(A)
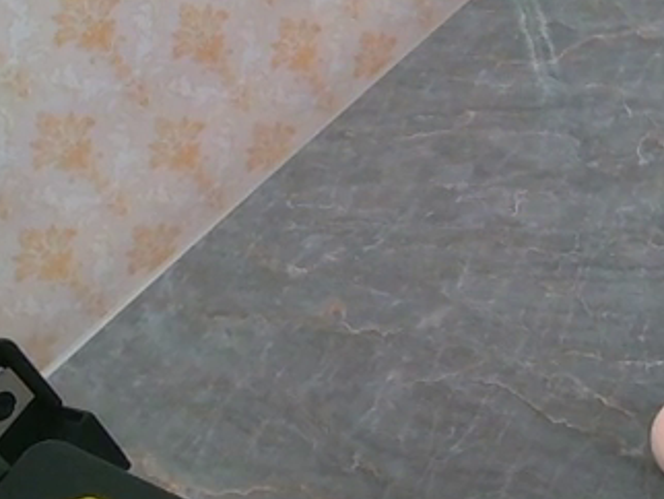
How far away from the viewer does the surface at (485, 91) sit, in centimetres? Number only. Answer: 63.7
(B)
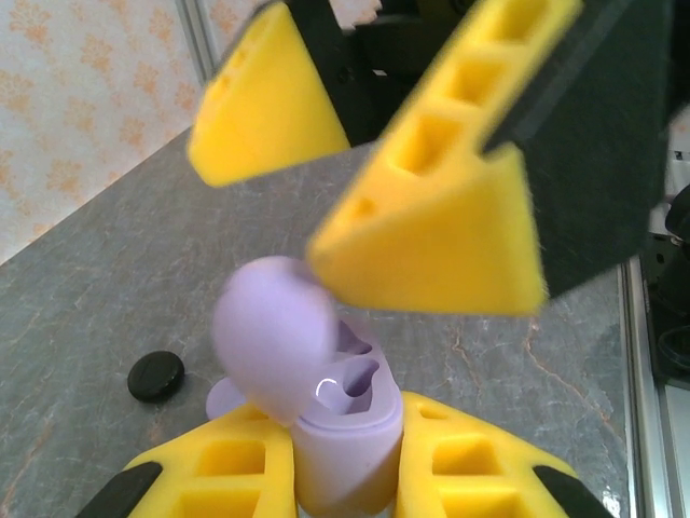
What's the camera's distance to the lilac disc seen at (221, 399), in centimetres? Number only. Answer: 35.6
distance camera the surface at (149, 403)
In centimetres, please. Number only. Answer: 37.9
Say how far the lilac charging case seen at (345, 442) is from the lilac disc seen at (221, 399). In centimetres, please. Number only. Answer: 32.1
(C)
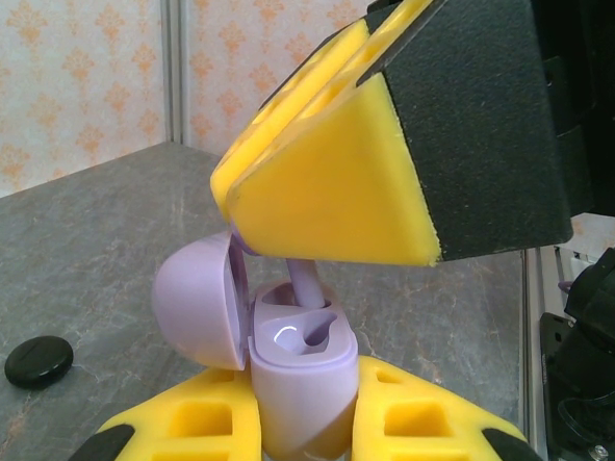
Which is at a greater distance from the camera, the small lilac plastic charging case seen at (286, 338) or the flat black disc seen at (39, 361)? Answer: flat black disc
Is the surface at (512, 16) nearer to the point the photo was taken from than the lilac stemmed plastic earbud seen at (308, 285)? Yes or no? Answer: Yes.
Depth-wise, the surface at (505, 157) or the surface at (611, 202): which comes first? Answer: surface at (505, 157)
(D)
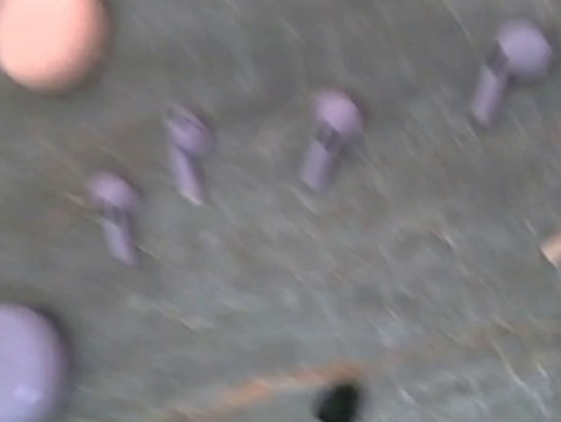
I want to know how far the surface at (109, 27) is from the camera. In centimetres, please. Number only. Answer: 30.2
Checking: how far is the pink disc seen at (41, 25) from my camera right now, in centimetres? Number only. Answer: 29.0
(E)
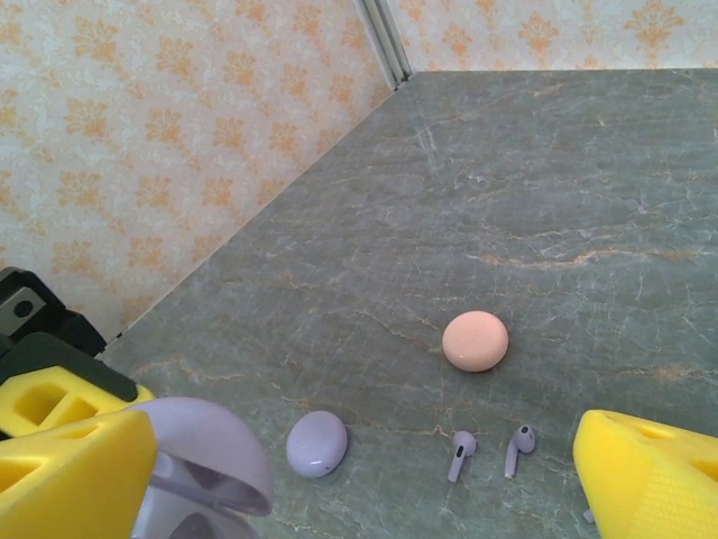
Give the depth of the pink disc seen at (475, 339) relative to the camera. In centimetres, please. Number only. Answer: 32.6
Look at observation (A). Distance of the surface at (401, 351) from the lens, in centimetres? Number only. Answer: 48.3
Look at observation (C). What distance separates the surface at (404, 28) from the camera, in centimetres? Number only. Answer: 7.1
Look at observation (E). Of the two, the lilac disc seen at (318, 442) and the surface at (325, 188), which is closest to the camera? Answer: lilac disc seen at (318, 442)
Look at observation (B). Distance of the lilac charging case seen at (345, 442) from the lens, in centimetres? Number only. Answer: 6.4
